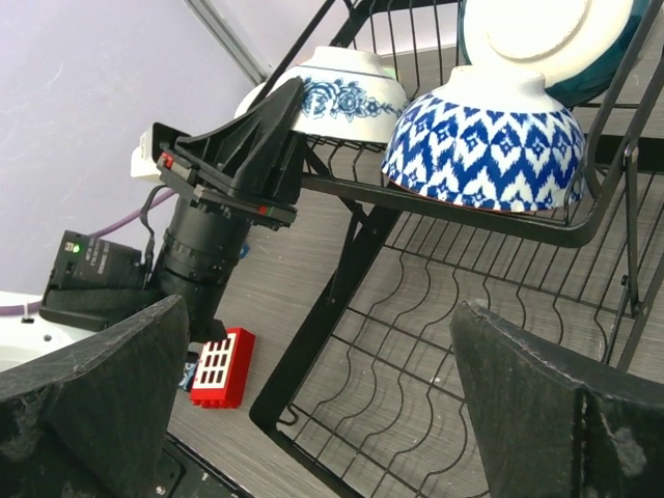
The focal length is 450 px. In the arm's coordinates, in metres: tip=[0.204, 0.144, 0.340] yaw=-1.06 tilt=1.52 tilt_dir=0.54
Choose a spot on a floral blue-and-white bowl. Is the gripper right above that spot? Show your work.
Floral blue-and-white bowl: pixel (483, 153)
Spot straight below the gripper: (519, 476)
Offset right in the image ~ 0.061 m (measured in the arm's xy plane; from this camera angle, the point appears left of the landing spot)
Offset up in the image ~ 0.091 m
Image right, in the arm's axes = (cos(yaw), sin(yaw)) = (cos(-1.06), sin(-1.06)) = (0.489, -0.872)
Image up, in the arm's axes = (-sin(yaw), cos(yaw)) = (0.872, 0.489)
Move = offset right * image right + offset up * image up = 0.061 * (0.489, -0.872) + 0.091 * (0.872, 0.489) = (0.109, -0.009) m
Goal = tip + move = (0.204, 0.144) + (0.109, -0.009) = (0.313, 0.135) m
Length of the move = sqrt(0.109**2 + (-0.009)**2) = 0.109 m
Lined up (within 0.02 m)? 0.109 >= 0.02, so no
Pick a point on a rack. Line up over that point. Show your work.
Rack: pixel (359, 407)
Spot straight below the gripper: (519, 476)
Offset right in the image ~ -0.146 m
Offset up in the image ~ 0.082 m
Image right, in the arm's axes = (cos(yaw), sin(yaw)) = (cos(-1.06), sin(-1.06)) = (0.489, -0.872)
Image up, in the arm's axes = (-sin(yaw), cos(yaw)) = (0.872, 0.489)
Move = offset right * image right + offset up * image up = -0.146 * (0.489, -0.872) + 0.082 * (0.872, 0.489) = (0.000, 0.167) m
Goal = tip + move = (0.204, 0.144) + (0.000, 0.167) = (0.204, 0.311) m
Length of the move = sqrt(0.000**2 + 0.167**2) = 0.167 m
Already lined up (within 0.02 m)? 0.167 >= 0.02, so no
